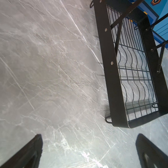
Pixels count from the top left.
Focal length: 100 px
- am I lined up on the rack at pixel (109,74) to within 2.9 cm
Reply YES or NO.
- NO.
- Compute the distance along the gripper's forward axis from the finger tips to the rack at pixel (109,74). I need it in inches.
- About 7.1 in.
